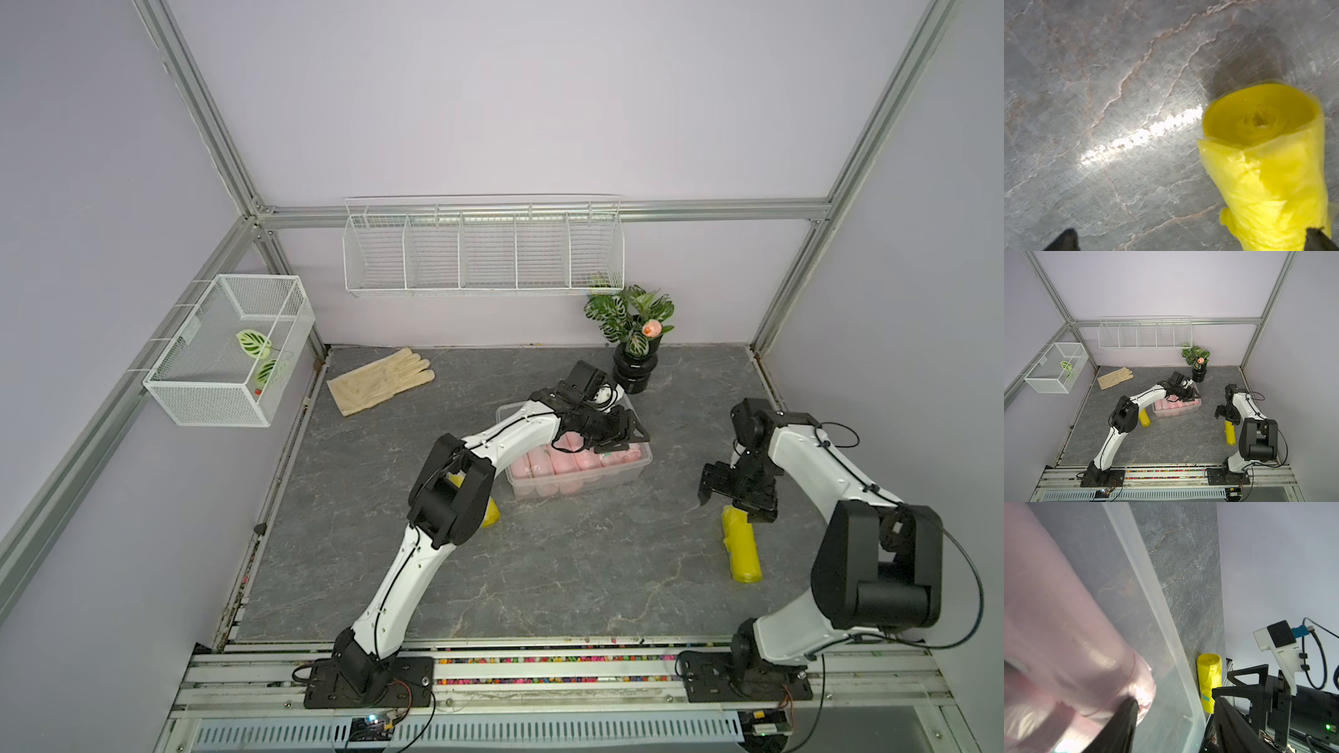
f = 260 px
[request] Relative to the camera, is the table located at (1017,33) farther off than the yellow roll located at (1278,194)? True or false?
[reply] True
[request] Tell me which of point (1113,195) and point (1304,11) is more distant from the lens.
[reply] Point (1113,195).
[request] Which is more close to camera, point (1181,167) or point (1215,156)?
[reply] Point (1215,156), by the look of it.
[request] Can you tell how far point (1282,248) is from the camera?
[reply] Roughly 0.119 metres from the viewpoint.
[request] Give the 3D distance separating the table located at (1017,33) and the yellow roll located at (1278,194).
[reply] Roughly 0.133 metres in a straight line.
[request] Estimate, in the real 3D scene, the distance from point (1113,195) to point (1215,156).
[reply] Around 0.101 metres, point to point.
